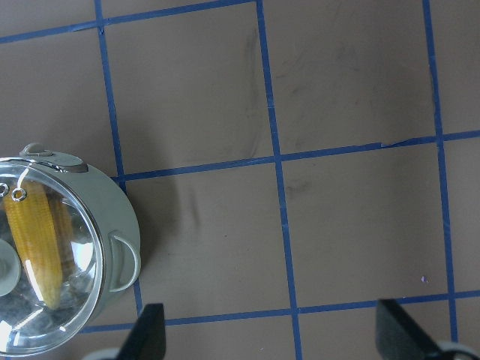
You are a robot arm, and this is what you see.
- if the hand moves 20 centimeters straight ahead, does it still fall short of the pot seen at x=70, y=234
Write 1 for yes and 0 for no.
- 1
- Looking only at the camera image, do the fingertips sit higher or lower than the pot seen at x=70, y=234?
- The fingertips are lower in the camera image.
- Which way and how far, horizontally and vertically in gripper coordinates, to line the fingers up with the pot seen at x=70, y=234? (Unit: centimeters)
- It's 24.8 centimeters to the left and 4.6 centimeters down in the gripper's frame.
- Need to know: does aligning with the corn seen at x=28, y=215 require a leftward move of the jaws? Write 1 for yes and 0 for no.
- 1
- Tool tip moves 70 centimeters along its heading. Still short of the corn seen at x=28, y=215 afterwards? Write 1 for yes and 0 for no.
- 0
